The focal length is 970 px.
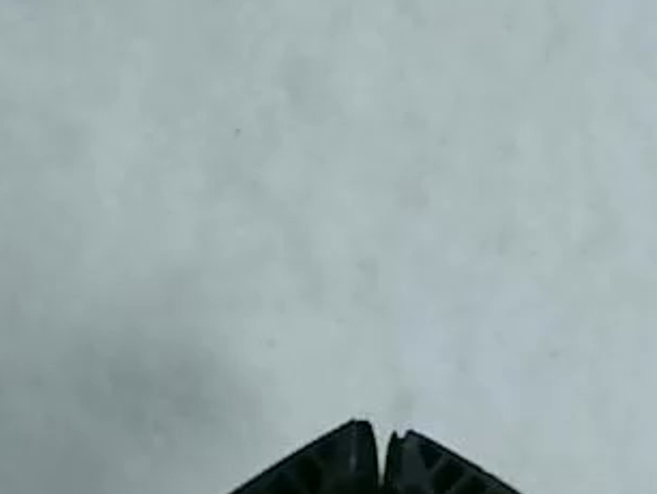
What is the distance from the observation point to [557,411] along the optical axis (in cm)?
17.7

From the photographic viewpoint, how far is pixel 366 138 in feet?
0.580

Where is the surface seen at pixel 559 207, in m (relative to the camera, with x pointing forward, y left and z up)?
(0.187, -0.045, 0.008)

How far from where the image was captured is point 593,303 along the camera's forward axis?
0.185 m

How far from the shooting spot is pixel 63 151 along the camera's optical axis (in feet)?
0.525

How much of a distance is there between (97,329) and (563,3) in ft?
0.365

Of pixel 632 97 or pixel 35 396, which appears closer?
pixel 35 396

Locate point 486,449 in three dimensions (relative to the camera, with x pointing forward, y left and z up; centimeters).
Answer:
(17.1, -2.8, -3.6)

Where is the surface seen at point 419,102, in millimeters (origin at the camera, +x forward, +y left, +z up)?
(182, -17, 27)

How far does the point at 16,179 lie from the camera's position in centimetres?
15.7

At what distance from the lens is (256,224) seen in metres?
0.167

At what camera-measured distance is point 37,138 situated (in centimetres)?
15.9

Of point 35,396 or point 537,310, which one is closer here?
point 35,396

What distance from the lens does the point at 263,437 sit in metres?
0.159

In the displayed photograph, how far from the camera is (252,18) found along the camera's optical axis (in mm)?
175

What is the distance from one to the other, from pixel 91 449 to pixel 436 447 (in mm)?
57

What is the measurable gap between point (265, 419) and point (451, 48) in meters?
0.079

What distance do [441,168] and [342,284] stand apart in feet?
0.098

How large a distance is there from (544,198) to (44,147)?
9.0 centimetres

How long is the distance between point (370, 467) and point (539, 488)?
6.0 cm
